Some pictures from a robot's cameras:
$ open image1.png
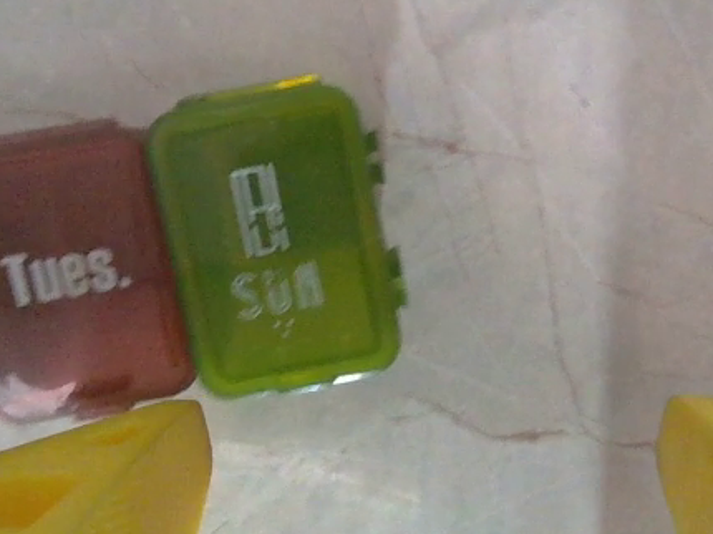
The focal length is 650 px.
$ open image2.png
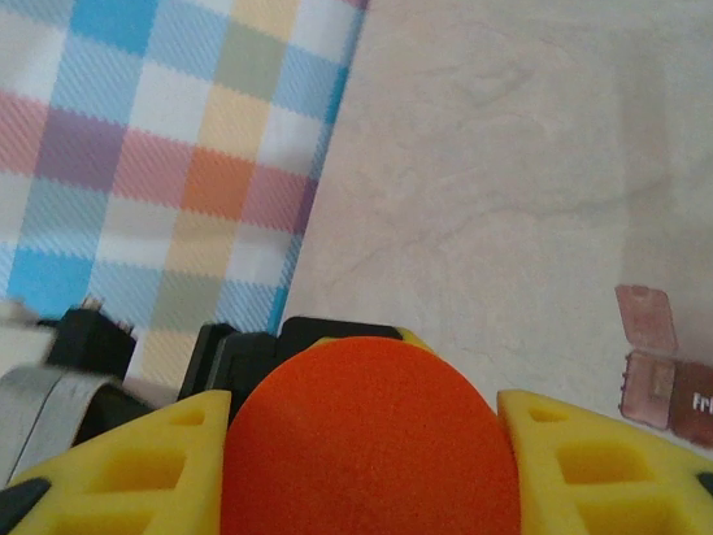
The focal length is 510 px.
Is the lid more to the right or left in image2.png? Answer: right
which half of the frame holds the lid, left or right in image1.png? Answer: left
